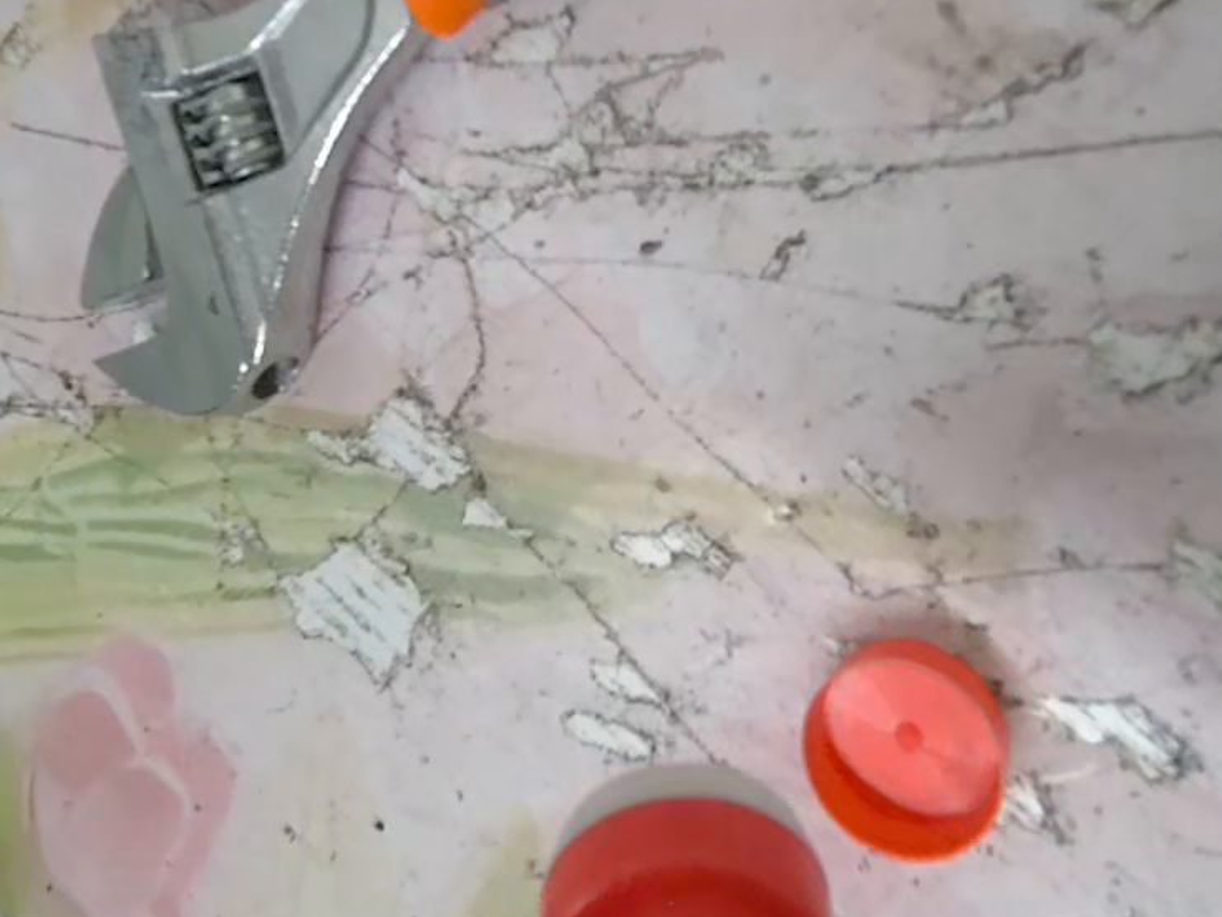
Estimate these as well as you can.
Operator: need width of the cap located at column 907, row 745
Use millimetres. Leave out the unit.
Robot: 27
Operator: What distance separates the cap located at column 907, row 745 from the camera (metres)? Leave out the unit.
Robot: 0.148
